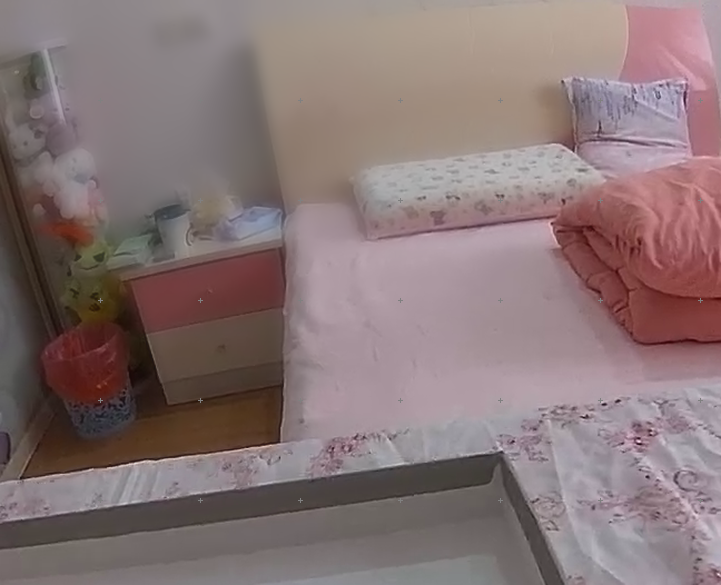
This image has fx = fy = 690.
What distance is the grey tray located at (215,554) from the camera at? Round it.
0.3 m
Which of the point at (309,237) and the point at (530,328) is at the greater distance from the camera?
the point at (309,237)
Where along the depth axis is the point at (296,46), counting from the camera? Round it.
2.0 m
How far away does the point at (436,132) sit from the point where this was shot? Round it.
2.1 m
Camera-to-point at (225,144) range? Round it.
2.1 m
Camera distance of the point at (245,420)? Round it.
1.9 m
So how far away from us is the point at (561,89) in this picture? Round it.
2.1 m
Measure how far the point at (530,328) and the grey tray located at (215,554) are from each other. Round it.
1.0 m
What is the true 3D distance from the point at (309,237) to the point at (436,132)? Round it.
0.6 m
